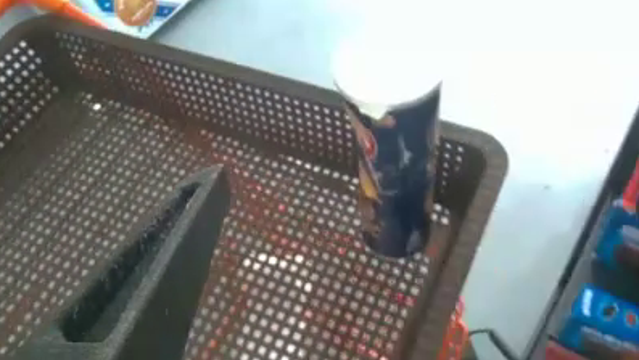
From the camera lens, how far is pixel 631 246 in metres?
0.644

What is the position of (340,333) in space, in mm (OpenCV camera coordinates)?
(19, 128, 435)

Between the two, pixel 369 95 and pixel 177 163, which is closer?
pixel 369 95

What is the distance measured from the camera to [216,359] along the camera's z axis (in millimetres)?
444

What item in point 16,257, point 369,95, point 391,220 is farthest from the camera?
point 16,257

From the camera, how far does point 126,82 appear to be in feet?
1.928

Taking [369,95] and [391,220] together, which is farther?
[391,220]

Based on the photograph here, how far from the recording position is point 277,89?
19.98 inches

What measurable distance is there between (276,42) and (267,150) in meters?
1.344

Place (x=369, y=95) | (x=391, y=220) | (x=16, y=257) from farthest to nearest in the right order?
(x=16, y=257) > (x=391, y=220) > (x=369, y=95)

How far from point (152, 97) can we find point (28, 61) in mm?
121

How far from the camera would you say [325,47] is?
5.829ft

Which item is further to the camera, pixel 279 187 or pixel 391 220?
pixel 279 187

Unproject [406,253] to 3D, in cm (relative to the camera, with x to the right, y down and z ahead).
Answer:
(7.4, 6.2, 43.8)

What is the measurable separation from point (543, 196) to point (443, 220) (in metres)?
0.982

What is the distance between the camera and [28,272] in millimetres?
517

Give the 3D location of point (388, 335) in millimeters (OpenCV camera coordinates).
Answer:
(57, 126, 421)

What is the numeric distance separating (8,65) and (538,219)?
1147 mm

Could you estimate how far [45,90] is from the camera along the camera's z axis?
0.608m

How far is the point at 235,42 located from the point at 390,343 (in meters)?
1.588

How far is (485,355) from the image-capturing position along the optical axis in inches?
43.00

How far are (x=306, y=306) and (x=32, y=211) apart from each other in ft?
0.969

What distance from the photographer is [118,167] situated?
1.886 feet
